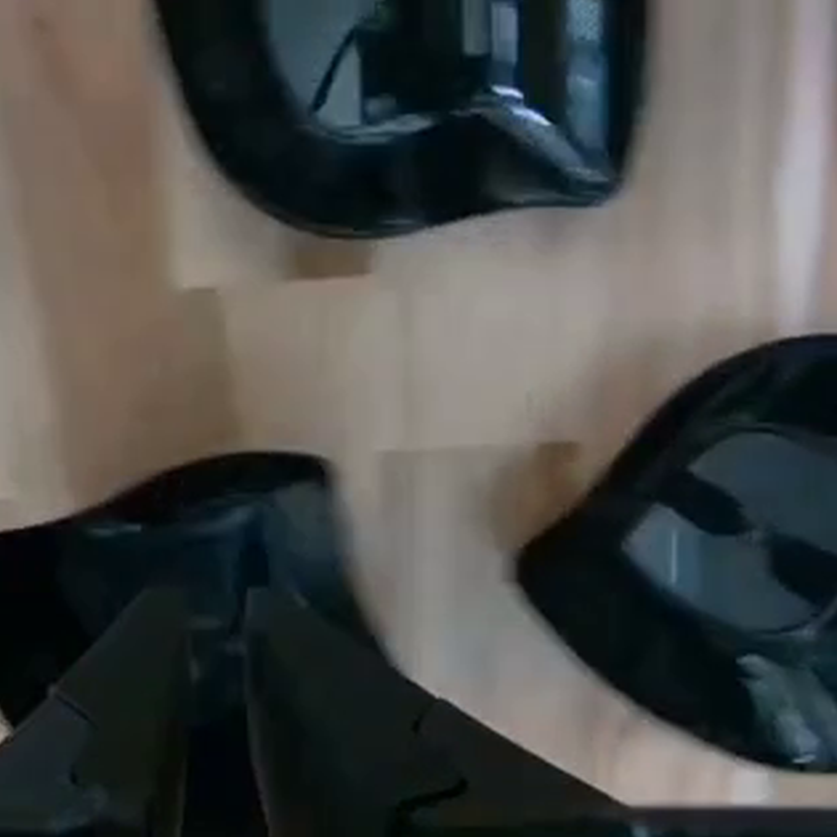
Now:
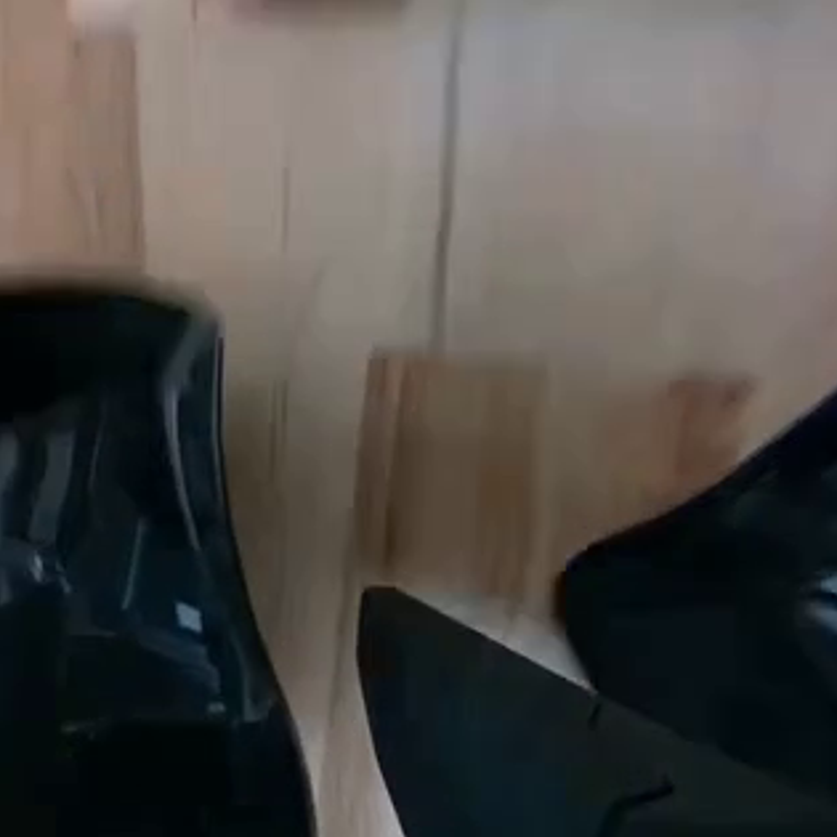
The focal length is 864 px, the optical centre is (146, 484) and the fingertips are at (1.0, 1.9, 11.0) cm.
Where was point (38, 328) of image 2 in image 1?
[212, 478]
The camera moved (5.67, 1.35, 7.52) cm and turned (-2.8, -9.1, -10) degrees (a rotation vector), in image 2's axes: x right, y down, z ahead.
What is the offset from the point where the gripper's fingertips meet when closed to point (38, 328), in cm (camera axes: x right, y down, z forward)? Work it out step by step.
Same point in image 1: (212, 478)
Lens distortion: small
Corrected for the turn = (212, 478) rotated by (2.8, 9.1, 10) degrees = (356, 459)
Parallax in x = 356 − 38 = 318 px
Pixels from centre = 356 − 146 = 210 px
Depth = (focal length × move right − pixels from centre × move ahead) / parallax = (864 × 5.67 − 210 × 7.52) / 318 = (4898.88 − 1579.2) / 318 = 3319.68 / 318 = 10.4 cm
Right of the camera = (x − centre x) × depth / focal length = (38 − 146) × 10.4 / 864 = -1.3 cm
Down from the camera = (y − centre y) × depth / focal length = (328 − 484) × 10.4 / 864 = -1.9 cm
From the fingertips = (right, down, depth) − fingertips = (-1.3, -1.9, 10.4) − (1.0, 1.9, 11.0) = (-2.3, -3.8, -0.6) cm
Between the fingers? no
